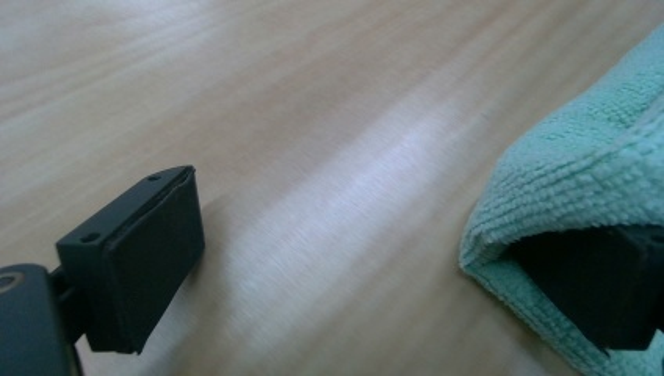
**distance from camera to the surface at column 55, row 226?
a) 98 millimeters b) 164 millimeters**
a

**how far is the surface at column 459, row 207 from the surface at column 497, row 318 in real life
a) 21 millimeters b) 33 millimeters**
b

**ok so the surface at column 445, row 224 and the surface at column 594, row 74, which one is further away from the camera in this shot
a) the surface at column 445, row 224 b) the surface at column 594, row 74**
b

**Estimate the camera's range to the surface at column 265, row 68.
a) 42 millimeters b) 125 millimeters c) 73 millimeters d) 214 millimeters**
b

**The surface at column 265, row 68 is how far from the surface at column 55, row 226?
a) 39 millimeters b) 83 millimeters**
b

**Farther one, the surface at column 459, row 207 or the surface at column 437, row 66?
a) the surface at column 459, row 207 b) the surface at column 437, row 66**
b

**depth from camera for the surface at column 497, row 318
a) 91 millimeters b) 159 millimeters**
a

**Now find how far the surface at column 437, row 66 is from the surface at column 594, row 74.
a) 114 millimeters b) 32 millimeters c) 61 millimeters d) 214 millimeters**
c

